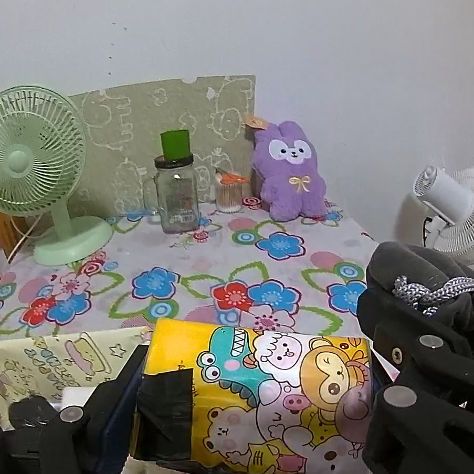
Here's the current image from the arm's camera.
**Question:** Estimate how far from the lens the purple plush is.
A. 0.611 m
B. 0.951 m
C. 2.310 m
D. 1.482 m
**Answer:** A

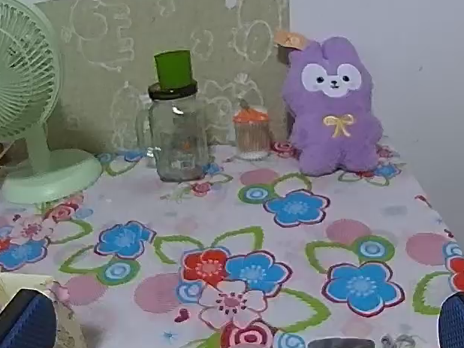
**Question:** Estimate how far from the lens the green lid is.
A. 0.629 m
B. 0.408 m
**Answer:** A

